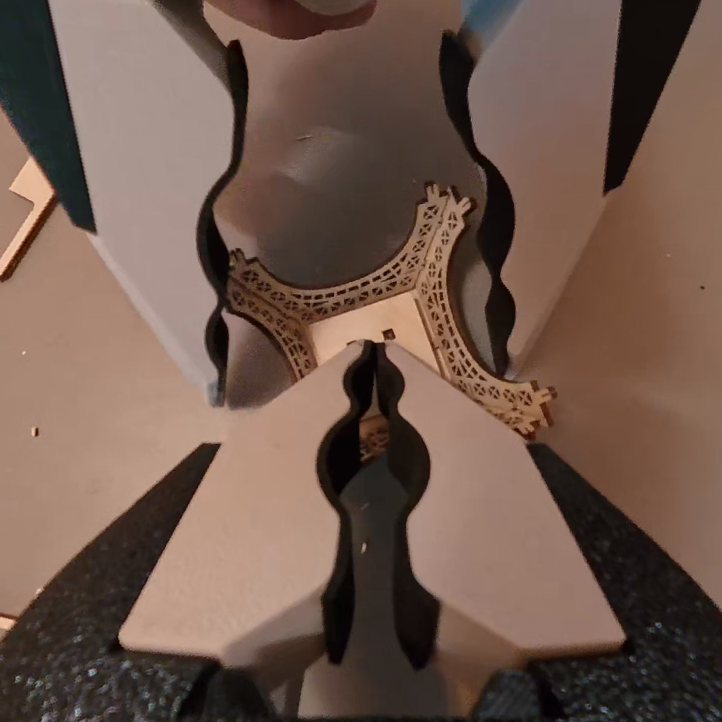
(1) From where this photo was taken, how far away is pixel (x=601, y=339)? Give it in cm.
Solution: 16.4 centimeters
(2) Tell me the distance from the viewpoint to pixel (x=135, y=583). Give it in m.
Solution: 0.070 meters
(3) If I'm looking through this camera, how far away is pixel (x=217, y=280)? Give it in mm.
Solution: 115 millimeters
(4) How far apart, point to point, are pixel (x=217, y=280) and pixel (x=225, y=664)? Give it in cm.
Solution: 7.7 centimeters
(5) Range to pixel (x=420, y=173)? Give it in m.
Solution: 0.177 meters
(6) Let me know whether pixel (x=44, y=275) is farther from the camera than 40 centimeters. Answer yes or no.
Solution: No
